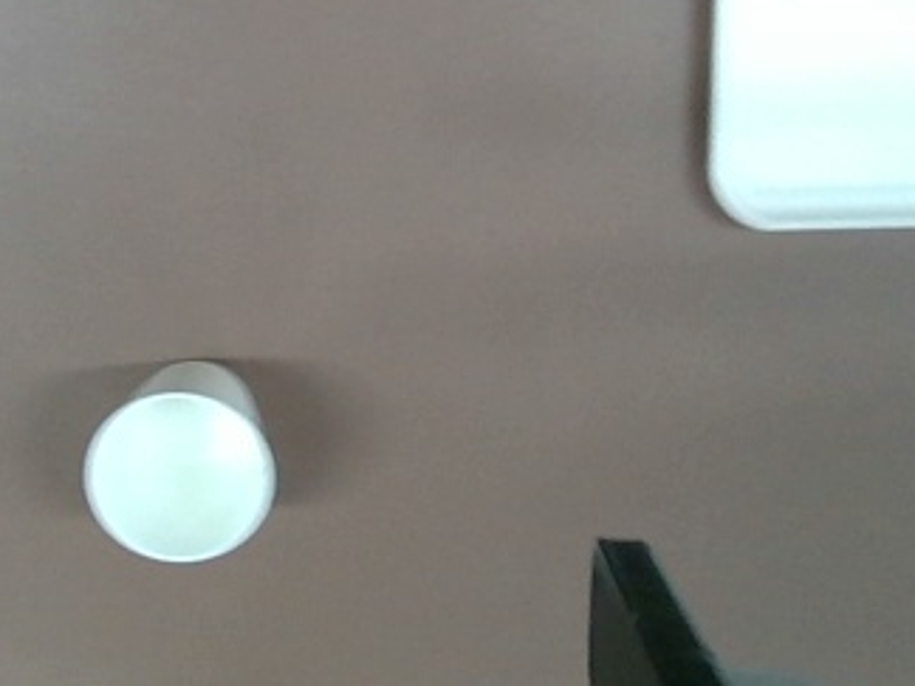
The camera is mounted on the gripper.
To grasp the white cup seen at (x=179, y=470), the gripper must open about 82mm.
